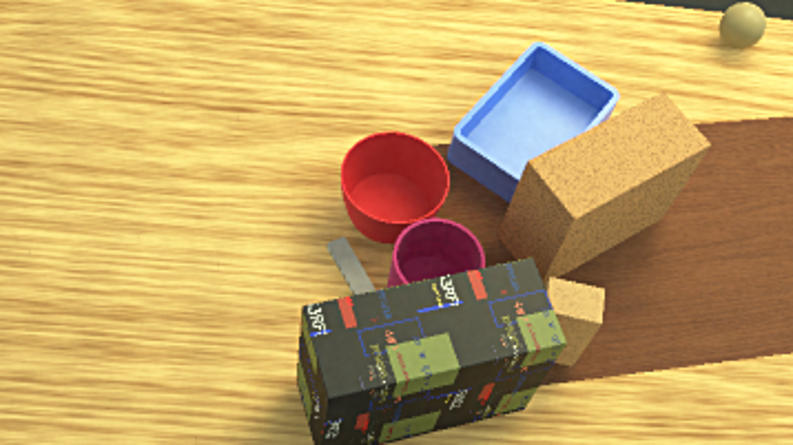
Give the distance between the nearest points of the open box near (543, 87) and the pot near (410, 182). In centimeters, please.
4.2

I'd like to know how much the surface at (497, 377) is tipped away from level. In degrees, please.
90

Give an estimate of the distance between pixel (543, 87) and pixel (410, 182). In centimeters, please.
22.0

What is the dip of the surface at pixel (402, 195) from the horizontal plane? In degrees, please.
0

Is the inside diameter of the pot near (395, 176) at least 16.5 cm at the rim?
No

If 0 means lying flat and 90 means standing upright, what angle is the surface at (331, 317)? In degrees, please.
0

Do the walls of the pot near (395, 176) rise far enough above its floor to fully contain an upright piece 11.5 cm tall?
No

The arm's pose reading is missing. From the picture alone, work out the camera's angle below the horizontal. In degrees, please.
58

